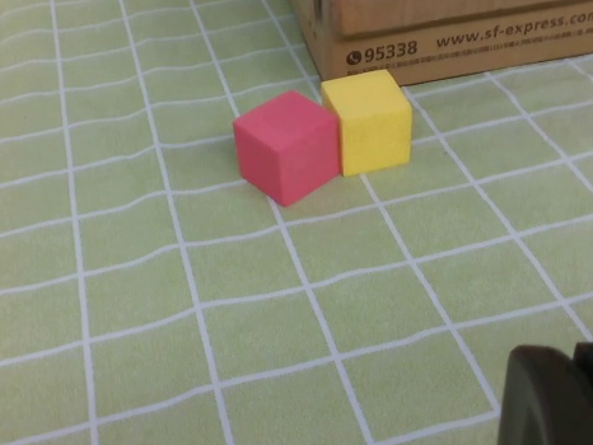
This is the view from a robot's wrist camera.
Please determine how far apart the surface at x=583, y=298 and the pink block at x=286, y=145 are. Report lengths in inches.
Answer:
Approximately 5.9 inches.
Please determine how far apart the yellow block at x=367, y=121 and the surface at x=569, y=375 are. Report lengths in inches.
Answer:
Approximately 11.7 inches.
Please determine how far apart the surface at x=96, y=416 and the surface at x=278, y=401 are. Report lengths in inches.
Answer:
Approximately 2.9 inches.
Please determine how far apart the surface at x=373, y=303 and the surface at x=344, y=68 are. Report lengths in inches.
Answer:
Approximately 6.5 inches.
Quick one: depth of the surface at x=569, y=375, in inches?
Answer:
Approximately 4.0 inches.
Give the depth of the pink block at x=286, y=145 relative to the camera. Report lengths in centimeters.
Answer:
Approximately 37.3 centimeters.
